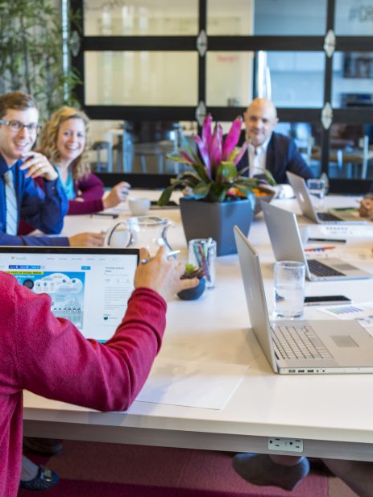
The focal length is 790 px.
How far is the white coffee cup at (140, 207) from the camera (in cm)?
386.5
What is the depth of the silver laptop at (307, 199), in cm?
384.5
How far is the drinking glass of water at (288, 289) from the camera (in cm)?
209.8
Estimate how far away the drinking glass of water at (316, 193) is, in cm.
415.2
